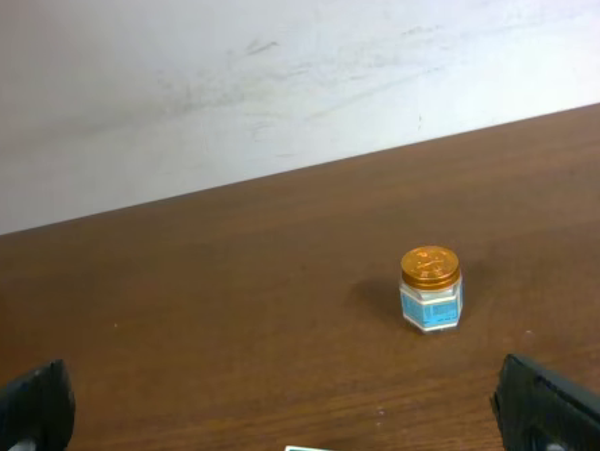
How far off is the point at (484, 421) from whoever took this picture? Tell me briefly.
257 millimetres or so.
what depth is the point at (374, 400) at
Tell me briefly.
Roughly 284 millimetres.
Depth to the point at (161, 99), please. Tell me briefly.
It's about 576 millimetres away.
Say the depth of the point at (556, 346). Tell me briefly.
Around 291 millimetres.
